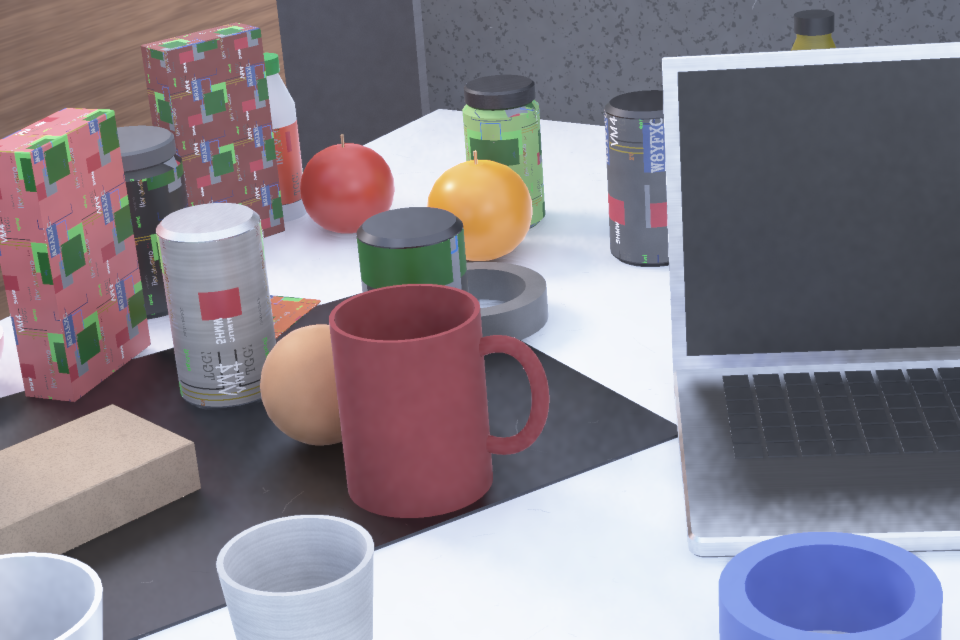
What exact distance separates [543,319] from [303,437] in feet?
0.780

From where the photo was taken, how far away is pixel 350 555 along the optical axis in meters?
0.759

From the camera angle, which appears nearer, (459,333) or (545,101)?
(459,333)

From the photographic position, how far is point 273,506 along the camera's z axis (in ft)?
3.198

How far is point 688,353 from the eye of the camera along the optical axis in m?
1.082

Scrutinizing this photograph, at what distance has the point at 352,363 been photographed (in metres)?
0.926

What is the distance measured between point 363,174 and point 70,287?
1.061 feet

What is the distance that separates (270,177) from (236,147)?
0.143 ft

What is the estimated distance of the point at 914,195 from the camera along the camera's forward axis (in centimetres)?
105.2

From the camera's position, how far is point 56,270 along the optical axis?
1096mm

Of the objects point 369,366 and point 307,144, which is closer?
point 369,366

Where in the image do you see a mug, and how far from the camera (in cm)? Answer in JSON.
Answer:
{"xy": [421, 399], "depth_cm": 92.3}

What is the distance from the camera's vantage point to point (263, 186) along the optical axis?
1.396m

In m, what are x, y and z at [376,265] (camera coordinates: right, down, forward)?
(-0.063, -0.033, 1.027)

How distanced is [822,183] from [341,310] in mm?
316

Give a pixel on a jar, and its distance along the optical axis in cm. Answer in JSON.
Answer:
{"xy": [506, 130], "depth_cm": 134.0}

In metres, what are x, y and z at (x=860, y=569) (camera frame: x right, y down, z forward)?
(0.180, 0.118, 0.804)

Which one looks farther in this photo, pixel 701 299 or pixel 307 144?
pixel 307 144

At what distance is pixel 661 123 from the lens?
123.9 centimetres
